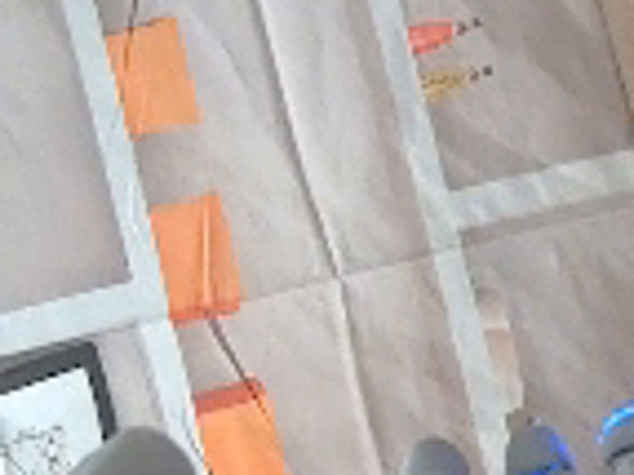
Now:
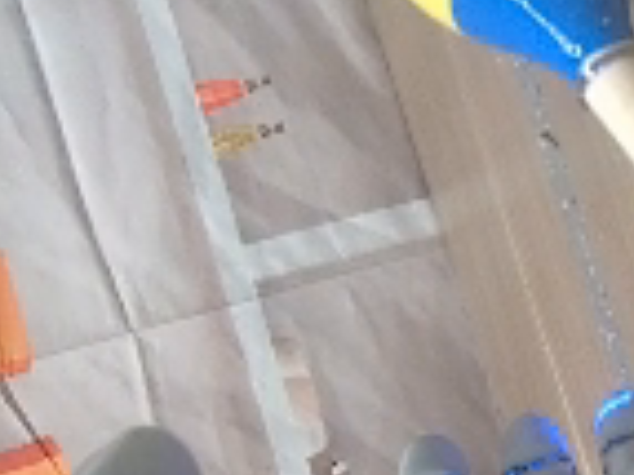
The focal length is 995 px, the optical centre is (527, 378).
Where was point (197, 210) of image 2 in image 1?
[404, 156]
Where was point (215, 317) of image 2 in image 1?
[417, 265]
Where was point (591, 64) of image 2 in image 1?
out of view
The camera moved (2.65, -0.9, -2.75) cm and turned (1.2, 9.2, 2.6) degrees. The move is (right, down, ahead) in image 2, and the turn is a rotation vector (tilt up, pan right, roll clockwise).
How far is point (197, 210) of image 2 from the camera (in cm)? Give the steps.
Same point in image 1: (404, 156)
Lens distortion: small, but non-square pixels can throw off triangulation
Depth by eye ≈ 55.6 cm
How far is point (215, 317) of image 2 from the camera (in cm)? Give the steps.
Same point in image 1: (417, 265)
Lens distortion: small, but non-square pixels can throw off triangulation
Depth by eye ≈ 55.5 cm
